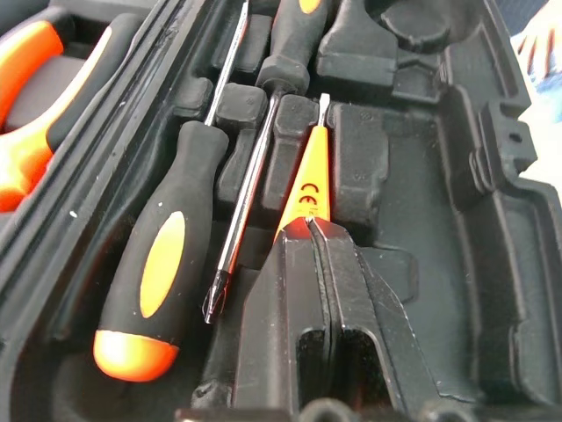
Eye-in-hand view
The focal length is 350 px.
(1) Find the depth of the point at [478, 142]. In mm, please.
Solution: 129 millimeters
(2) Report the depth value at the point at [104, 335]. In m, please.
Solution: 0.087 meters
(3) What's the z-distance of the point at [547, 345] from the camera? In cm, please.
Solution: 9.2 centimeters
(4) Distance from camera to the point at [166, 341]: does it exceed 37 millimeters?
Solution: Yes
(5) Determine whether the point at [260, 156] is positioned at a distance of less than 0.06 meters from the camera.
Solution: No
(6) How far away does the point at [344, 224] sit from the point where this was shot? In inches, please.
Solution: 4.6 inches
